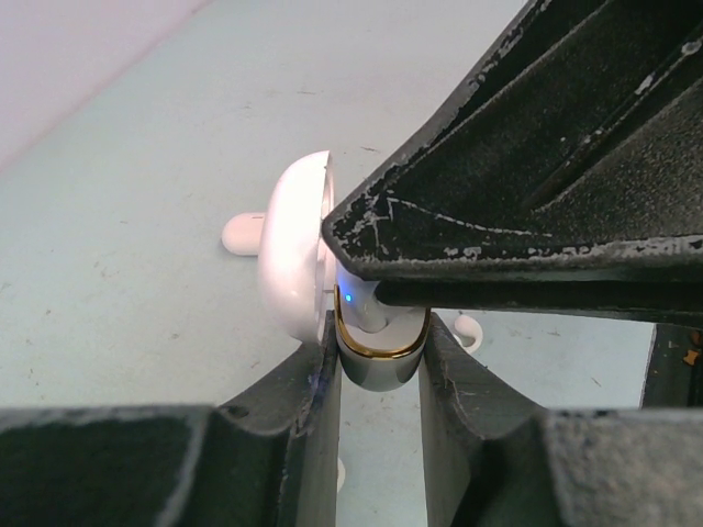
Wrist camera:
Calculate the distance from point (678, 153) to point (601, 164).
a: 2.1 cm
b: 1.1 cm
b
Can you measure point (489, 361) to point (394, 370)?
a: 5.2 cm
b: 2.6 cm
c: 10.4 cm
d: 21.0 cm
d
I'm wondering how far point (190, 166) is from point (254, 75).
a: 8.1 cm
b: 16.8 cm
b
